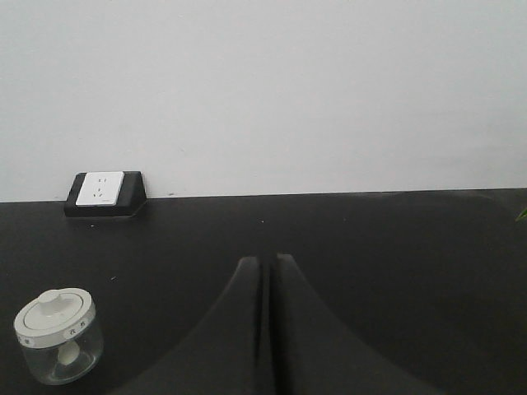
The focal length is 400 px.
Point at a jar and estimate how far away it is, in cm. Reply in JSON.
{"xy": [58, 329], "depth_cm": 42.5}
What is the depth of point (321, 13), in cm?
73.8
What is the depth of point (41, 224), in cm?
84.3
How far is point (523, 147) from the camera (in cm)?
83.0
